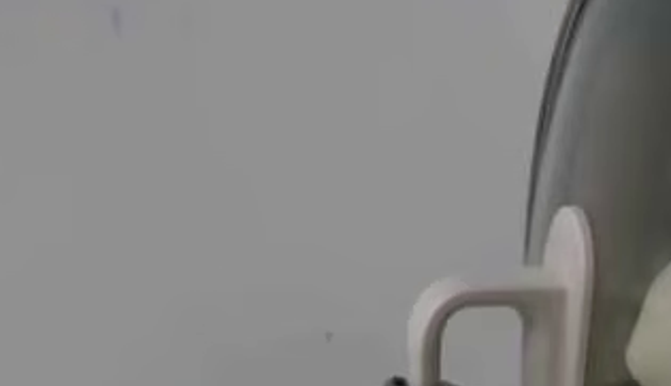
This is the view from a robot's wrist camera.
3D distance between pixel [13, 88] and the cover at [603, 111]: 40.0 cm
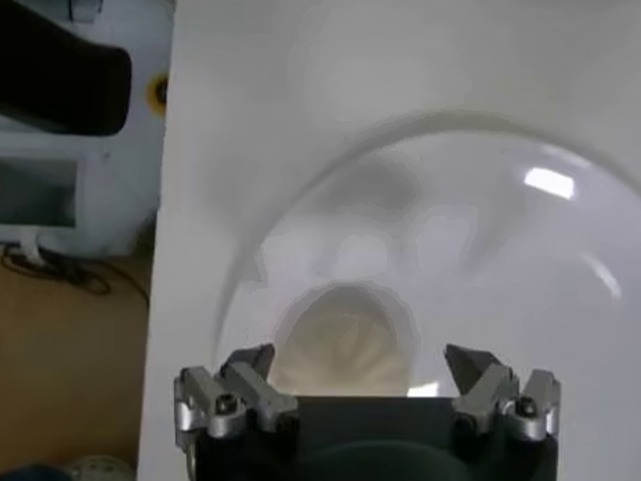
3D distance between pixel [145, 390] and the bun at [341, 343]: 14.0 cm
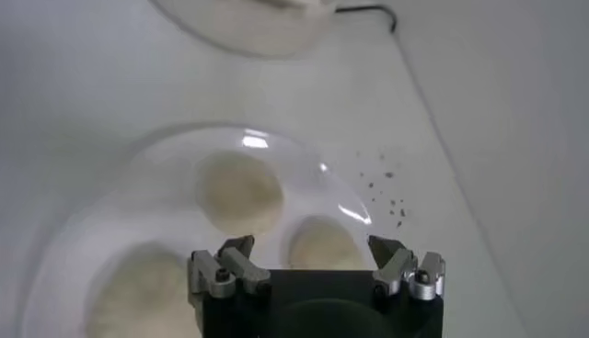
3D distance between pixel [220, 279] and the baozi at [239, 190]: 16.6 cm
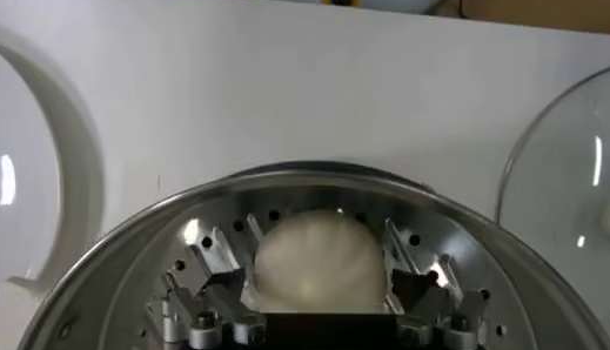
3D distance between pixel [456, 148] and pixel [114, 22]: 35.6 cm
